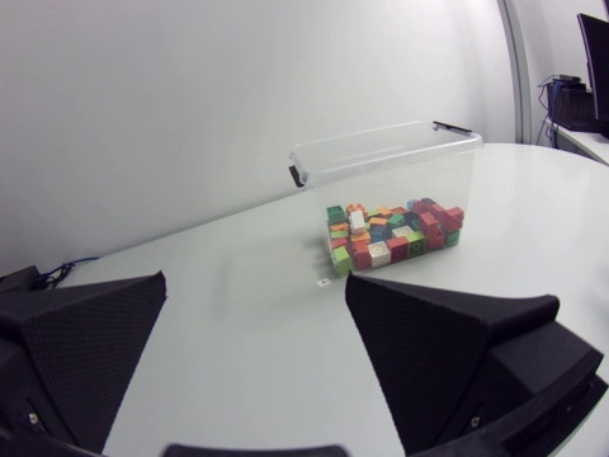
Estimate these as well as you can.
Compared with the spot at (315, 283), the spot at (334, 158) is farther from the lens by 6.6 cm.
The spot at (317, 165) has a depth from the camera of 50.0 cm.
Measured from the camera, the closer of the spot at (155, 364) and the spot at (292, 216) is the spot at (155, 364).
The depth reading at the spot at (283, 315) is 38.6 cm.
